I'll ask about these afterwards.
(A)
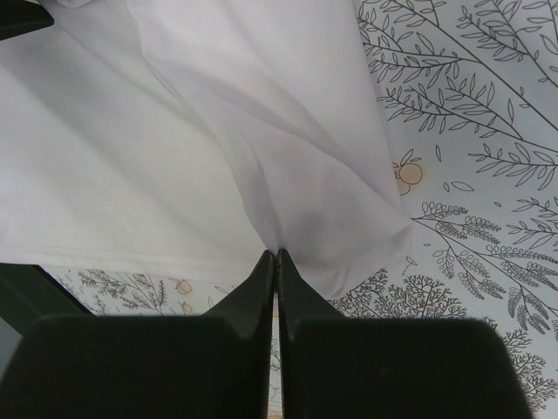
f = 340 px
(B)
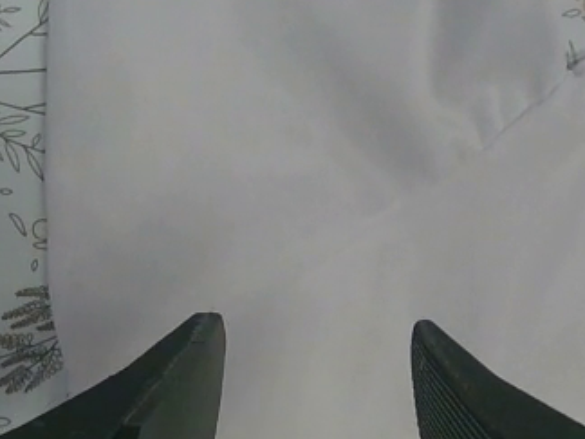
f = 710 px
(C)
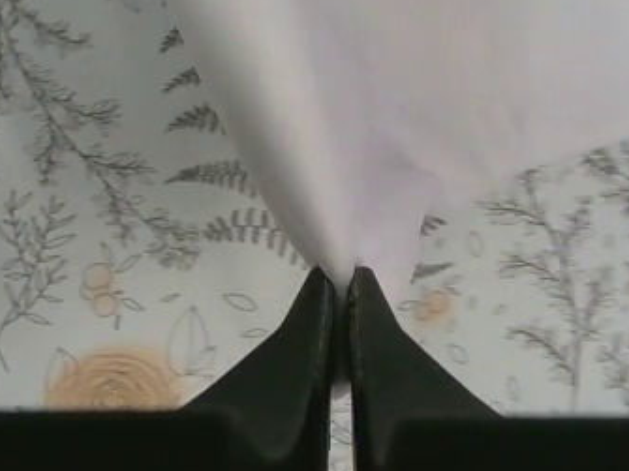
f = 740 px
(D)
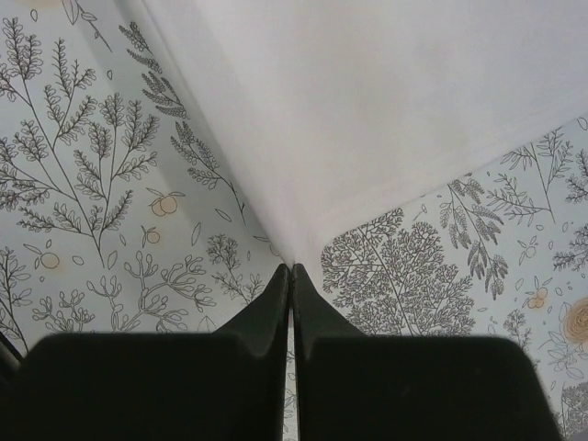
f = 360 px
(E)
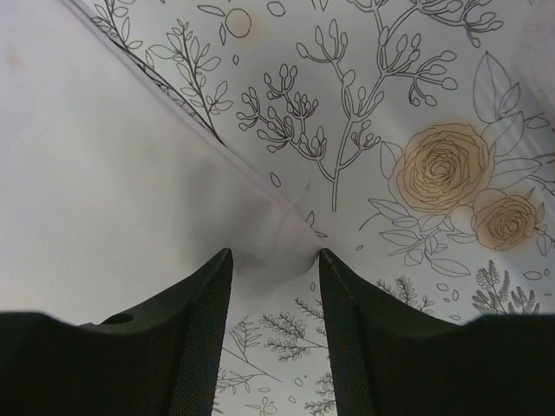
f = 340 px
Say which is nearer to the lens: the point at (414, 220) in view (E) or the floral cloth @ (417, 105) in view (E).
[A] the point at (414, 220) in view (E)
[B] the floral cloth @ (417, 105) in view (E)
B
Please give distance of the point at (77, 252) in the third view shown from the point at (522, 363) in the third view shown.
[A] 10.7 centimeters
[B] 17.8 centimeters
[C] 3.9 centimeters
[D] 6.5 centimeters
B
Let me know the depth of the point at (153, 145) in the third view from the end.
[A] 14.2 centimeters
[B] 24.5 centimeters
B
